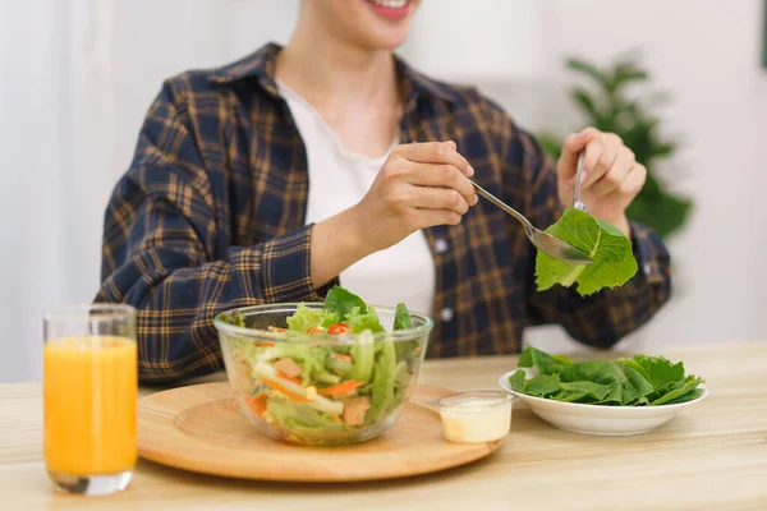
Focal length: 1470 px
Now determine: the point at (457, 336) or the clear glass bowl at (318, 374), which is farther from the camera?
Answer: The point at (457, 336)
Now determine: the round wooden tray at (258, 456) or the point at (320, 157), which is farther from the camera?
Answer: The point at (320, 157)
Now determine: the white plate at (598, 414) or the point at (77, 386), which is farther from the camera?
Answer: The white plate at (598, 414)
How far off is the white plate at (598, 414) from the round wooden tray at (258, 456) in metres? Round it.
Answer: Roughly 0.4 meters
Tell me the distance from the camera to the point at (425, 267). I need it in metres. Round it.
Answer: Roughly 2.1 meters
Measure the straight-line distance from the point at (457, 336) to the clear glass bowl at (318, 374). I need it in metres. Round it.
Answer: Roughly 0.9 meters
